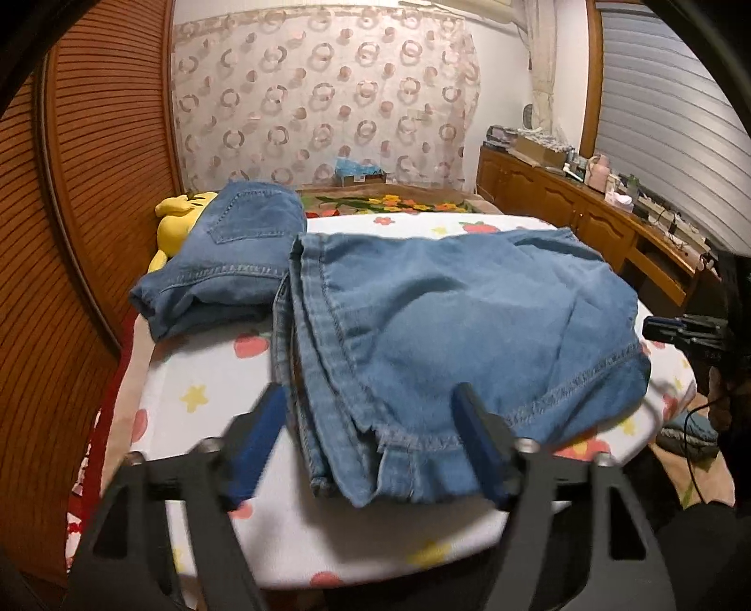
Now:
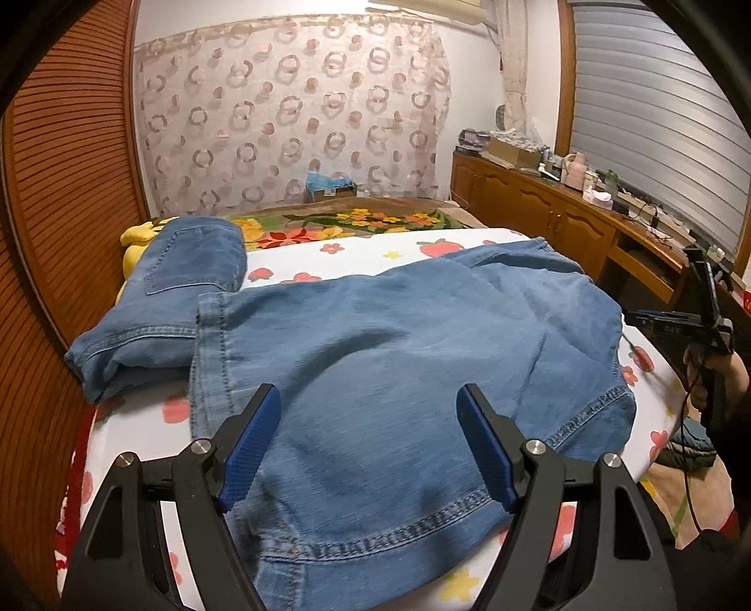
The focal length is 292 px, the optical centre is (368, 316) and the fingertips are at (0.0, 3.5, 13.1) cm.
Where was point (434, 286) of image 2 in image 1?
[483, 253]
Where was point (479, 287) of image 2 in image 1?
[520, 258]
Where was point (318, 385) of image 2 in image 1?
[406, 313]
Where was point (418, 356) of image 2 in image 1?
[479, 300]
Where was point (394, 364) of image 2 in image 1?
[461, 303]
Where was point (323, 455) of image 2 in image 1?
[416, 366]
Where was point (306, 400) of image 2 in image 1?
[397, 323]
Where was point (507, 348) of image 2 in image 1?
[546, 304]
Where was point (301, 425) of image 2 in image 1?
[395, 342]
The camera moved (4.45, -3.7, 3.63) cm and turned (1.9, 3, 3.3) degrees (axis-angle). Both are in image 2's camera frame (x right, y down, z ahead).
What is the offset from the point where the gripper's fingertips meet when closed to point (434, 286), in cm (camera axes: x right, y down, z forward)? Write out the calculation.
Match in image 1: (483, 253)
Lens distortion: too large to triangulate
Depth by eye ≈ 28.0 cm
Right of the camera = (x − centre x) × depth ÷ focal length = (434 − 368) × 28.0 ÷ 292 = 6.3 cm
Down from the camera = (y − centre y) × depth ÷ focal length = (286 − 316) × 28.0 ÷ 292 = -2.9 cm
Offset = (right, down, depth) − fingertips = (6.3, -2.9, 28.0) − (0.0, 3.5, 13.1) = (6.3, -6.4, 14.9) cm
Between the fingers? no
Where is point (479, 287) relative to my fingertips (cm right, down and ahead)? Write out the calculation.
Match in image 1: (520, 258)
Lens distortion: too large to triangulate
Depth by eye ≈ 27.9 cm
Right of the camera ≈ 11.3 cm
Down from the camera ≈ -3.0 cm
Offset = (right, down, depth) − fingertips = (11.3, -3.0, 27.9) − (0.0, 3.5, 13.1) = (11.3, -6.5, 14.8) cm
Between the fingers? no
